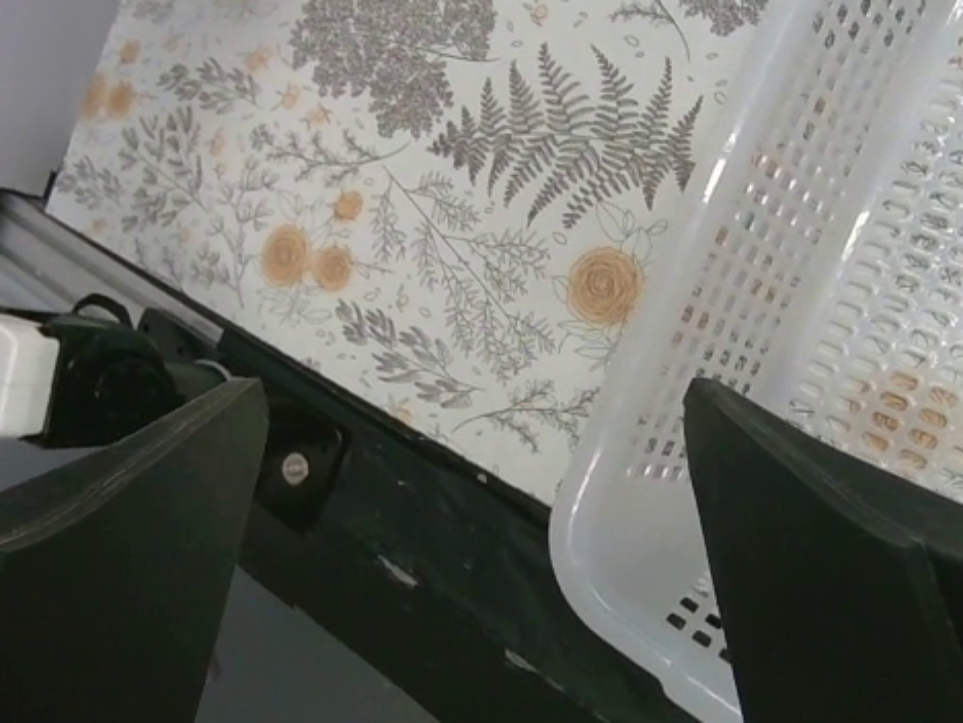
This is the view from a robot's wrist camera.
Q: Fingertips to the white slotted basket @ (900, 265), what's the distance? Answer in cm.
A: approximately 26.9 centimeters
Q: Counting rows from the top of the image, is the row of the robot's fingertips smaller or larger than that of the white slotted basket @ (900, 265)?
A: larger
